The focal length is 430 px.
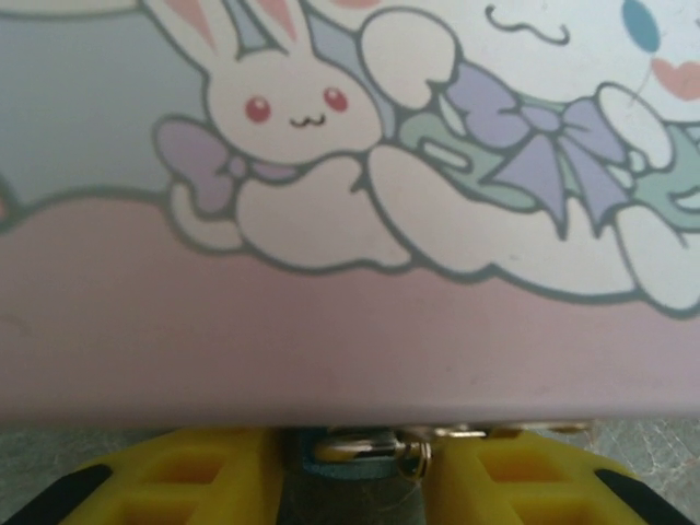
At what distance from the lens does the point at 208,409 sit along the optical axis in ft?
0.162

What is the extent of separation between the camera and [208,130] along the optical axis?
0.051 m

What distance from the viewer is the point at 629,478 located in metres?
0.061

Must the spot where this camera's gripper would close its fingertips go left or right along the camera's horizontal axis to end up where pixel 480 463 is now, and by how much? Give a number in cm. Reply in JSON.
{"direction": "right", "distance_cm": 2.0}

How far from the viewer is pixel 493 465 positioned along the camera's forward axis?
0.071 metres

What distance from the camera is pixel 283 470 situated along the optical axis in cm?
8.8

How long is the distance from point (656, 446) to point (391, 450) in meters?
0.103

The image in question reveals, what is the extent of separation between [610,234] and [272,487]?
0.069 m

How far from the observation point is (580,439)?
116 mm

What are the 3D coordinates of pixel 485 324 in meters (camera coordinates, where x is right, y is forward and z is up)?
(0.018, 0.055, -0.008)

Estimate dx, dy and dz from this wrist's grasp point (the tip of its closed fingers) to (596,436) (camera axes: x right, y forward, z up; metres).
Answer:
(0.069, 0.024, -0.013)

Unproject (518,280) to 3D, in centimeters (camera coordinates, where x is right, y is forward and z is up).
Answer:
(2.3, 5.6, -0.2)

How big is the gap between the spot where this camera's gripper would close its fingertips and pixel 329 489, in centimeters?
1.7

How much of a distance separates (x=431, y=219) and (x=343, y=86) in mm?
20

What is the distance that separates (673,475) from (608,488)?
0.291 feet

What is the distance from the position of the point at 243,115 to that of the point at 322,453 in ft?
0.157

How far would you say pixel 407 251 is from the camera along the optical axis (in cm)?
5.5

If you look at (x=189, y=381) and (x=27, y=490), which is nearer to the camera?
(x=189, y=381)

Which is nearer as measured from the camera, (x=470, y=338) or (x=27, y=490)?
(x=470, y=338)

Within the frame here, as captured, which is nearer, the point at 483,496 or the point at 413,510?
the point at 483,496

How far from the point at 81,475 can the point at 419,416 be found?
0.163 ft

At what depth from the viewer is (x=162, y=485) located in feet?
0.197

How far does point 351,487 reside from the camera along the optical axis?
0.097 m

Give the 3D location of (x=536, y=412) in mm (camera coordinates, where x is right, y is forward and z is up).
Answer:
(25, 55, -19)

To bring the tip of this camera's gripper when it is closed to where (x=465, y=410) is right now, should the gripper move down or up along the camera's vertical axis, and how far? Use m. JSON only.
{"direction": "up", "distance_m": 0.016}
